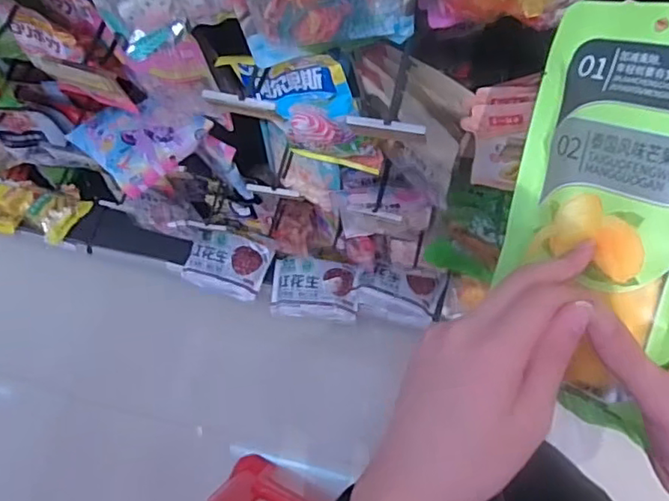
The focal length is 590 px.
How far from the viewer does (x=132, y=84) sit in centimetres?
86.5

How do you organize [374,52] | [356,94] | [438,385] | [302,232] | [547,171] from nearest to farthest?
[438,385]
[547,171]
[374,52]
[356,94]
[302,232]

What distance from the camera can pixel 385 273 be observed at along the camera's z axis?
53.98 inches

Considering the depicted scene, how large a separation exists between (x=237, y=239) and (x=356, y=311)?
0.338m

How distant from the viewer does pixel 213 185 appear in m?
1.271

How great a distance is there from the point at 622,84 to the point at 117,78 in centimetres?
72.6

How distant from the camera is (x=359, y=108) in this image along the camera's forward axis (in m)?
0.736

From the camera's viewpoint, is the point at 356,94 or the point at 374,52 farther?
the point at 356,94

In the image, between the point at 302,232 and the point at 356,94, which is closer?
the point at 356,94

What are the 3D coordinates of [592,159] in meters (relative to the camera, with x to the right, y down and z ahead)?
(0.152, -0.053, 0.335)

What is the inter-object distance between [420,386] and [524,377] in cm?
5.5

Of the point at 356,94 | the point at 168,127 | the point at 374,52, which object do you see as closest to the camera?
the point at 374,52

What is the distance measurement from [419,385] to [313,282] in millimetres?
1090

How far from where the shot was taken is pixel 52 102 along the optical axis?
3.431ft

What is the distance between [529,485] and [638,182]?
0.391m

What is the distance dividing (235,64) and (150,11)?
0.159m

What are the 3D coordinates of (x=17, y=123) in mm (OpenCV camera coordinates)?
(-537, -219, 1017)

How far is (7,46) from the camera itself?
82.2cm

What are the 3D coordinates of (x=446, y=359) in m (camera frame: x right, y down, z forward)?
(0.058, 0.055, 0.305)

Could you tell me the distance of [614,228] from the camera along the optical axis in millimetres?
331

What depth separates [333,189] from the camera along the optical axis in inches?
39.55

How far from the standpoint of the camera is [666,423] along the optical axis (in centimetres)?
29.8

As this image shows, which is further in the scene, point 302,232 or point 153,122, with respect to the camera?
point 302,232
